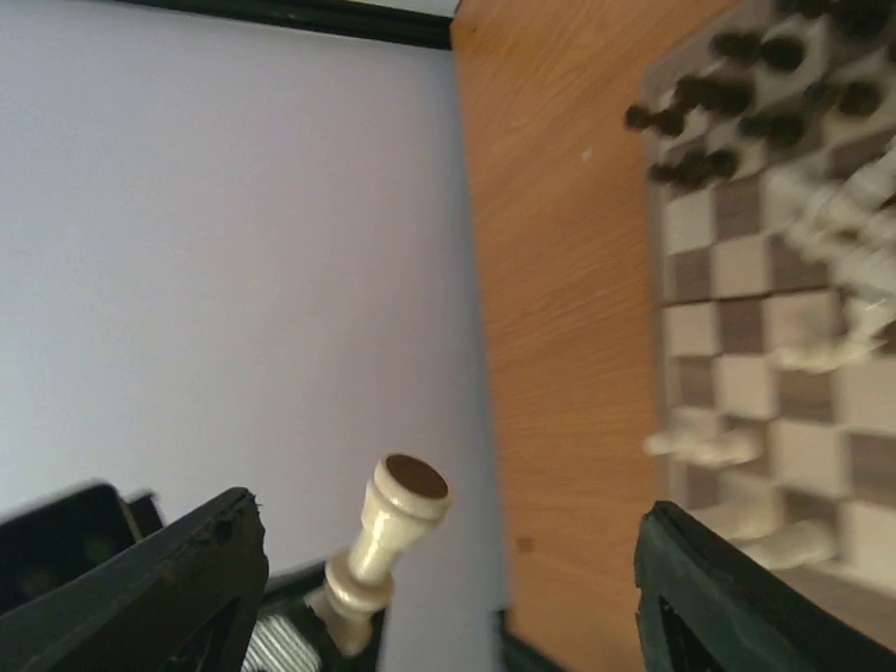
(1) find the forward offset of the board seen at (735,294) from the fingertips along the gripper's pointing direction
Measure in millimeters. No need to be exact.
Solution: 182 mm
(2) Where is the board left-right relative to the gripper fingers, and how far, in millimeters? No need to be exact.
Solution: right 140 mm
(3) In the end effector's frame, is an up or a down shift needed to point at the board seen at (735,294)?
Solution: down
